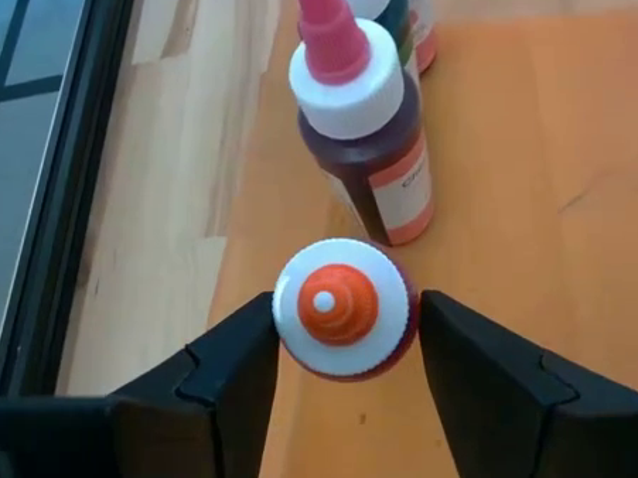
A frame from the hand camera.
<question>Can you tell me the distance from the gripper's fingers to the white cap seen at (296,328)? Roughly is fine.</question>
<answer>2cm.</answer>
